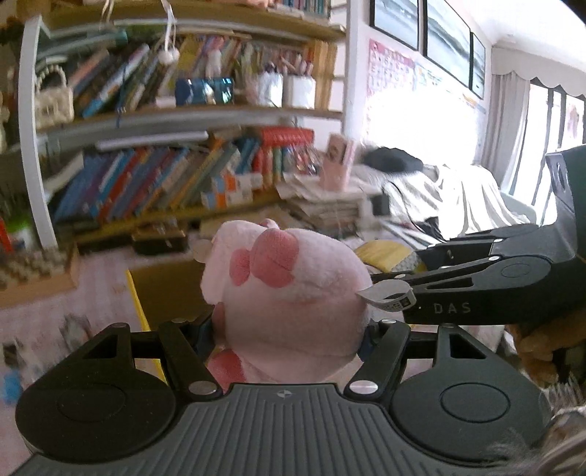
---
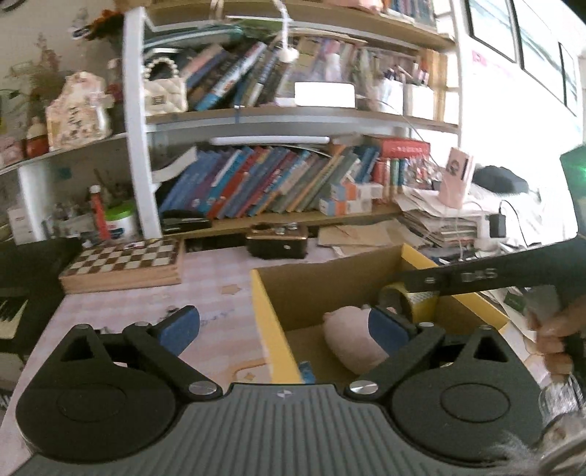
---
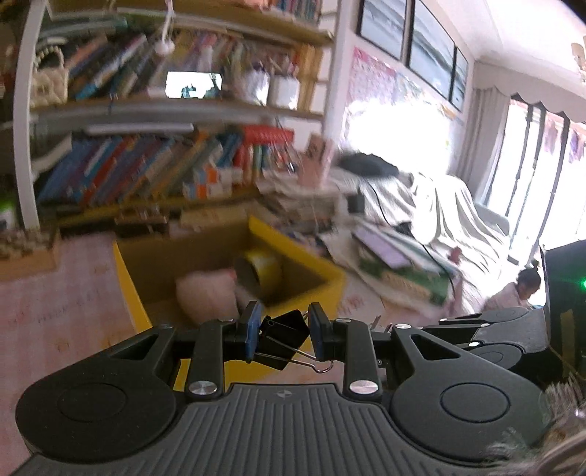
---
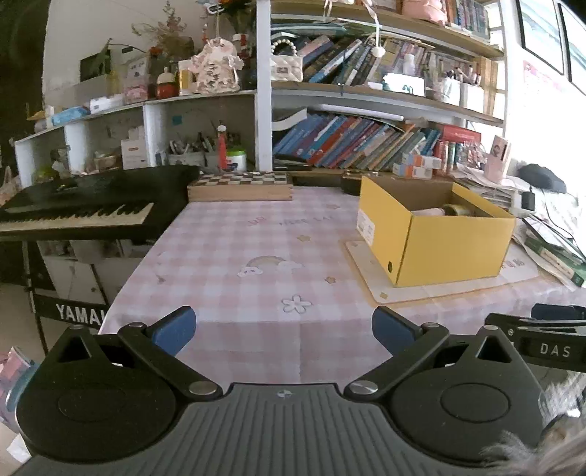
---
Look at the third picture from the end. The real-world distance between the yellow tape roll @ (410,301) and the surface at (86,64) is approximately 99 centimeters.
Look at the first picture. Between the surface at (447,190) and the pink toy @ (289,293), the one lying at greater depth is the surface at (447,190).
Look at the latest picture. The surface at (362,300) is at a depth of 36 centimeters.
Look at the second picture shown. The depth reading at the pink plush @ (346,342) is 30 centimeters.
